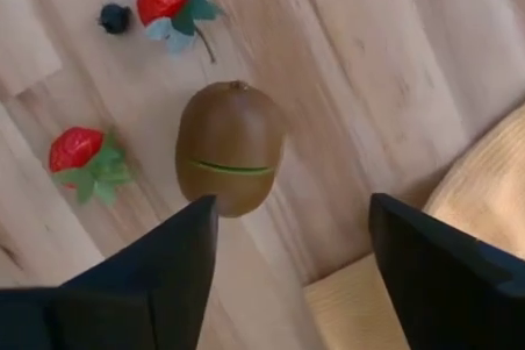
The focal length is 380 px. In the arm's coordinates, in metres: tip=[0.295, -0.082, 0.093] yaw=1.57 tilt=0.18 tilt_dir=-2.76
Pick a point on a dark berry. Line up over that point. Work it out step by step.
Dark berry: pixel (114, 18)
Going straight down, the gripper lands at: (293, 144)
Offset right in the picture ≈ -0.090 m
Offset up in the picture ≈ 0.067 m
Picture right, in the arm's axes = (cos(yaw), sin(yaw)) = (cos(1.57), sin(1.57)) = (0.001, 1.000)
Picture up, in the arm's axes = (-sin(yaw), cos(yaw)) = (-1.000, 0.001)
Move = offset right · picture right + offset up · picture up = -0.090 · (0.001, 1.000) + 0.067 · (-1.000, 0.001) = (-0.067, -0.090) m
Target = tip + move = (0.295, -0.082) + (-0.067, -0.090) = (0.228, -0.172) m
Length of the move = √((-0.067)² + (-0.090)²) = 0.112 m
Lined up before the move (within 0.02 m)? 0.112 ≥ 0.02, so no
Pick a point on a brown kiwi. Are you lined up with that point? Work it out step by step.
Brown kiwi: pixel (230, 149)
Going straight down, the gripper lands at: (293, 144)
Offset right in the picture ≈ -0.028 m
Offset up in the picture ≈ 0.007 m
Picture right, in the arm's axes = (cos(yaw), sin(yaw)) = (cos(1.57), sin(1.57)) = (0.001, 1.000)
Picture up, in the arm's axes = (-sin(yaw), cos(yaw)) = (-1.000, 0.001)
Move = offset right · picture right + offset up · picture up = -0.028 · (0.001, 1.000) + 0.007 · (-1.000, 0.001) = (-0.007, -0.028) m
Target = tip + move = (0.295, -0.082) + (-0.007, -0.028) = (0.288, -0.110) m
Length of the move = √((-0.007)² + (-0.028)²) = 0.029 m
Lined up (within 0.02 m)? 0.029 ≥ 0.02, so no
